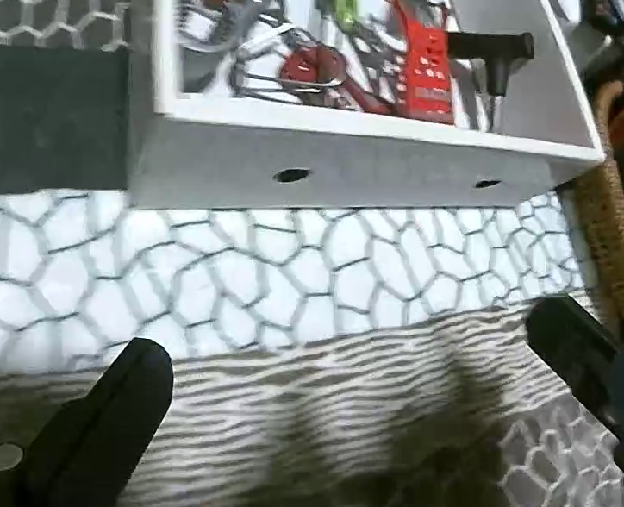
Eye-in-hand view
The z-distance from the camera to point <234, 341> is 291 millimetres.
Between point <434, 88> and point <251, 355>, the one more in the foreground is point <251, 355>.
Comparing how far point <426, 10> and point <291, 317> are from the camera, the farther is point <426, 10>.
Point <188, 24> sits 331 millimetres from the camera.
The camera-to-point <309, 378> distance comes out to 305 millimetres.
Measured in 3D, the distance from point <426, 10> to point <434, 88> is 78 millimetres.
